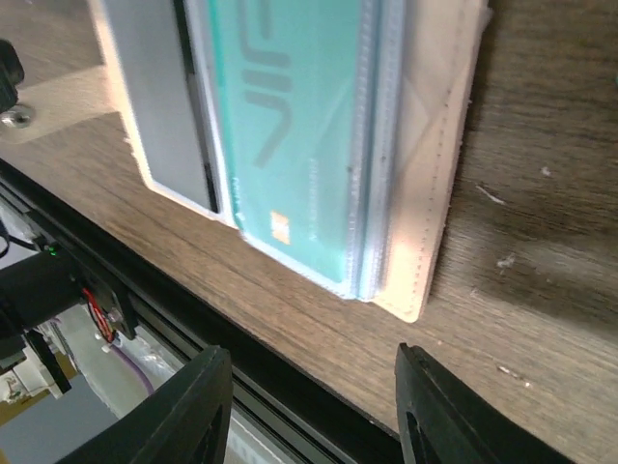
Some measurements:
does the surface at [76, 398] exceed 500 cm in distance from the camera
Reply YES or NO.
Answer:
NO
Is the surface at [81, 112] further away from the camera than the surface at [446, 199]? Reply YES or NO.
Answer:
YES
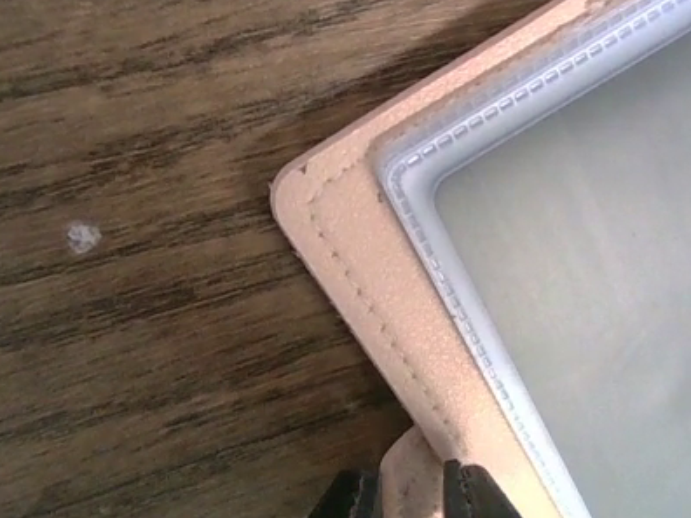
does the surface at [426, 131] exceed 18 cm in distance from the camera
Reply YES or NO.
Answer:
NO
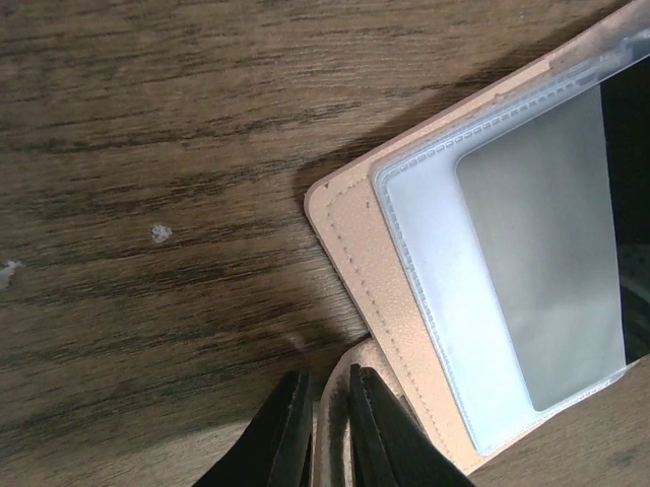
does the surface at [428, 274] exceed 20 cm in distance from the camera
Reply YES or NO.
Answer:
NO
